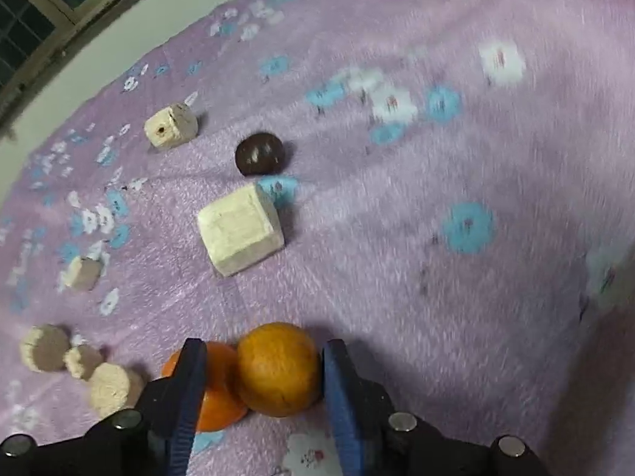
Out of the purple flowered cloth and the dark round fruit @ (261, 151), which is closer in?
the purple flowered cloth
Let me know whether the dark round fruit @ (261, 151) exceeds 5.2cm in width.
no
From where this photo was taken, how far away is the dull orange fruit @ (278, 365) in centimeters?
11.0cm
